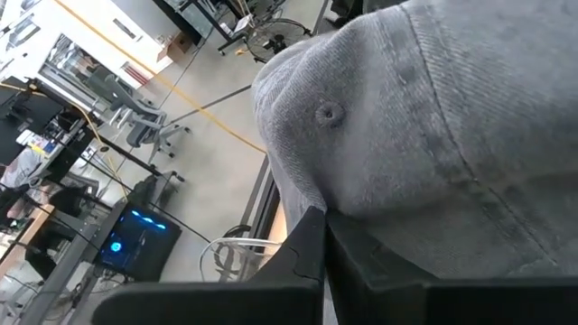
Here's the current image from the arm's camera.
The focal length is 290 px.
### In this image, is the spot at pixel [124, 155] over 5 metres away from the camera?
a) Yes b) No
b

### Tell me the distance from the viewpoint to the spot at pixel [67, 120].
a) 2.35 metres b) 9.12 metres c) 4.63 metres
a

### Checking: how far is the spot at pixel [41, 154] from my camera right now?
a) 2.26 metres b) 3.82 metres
a

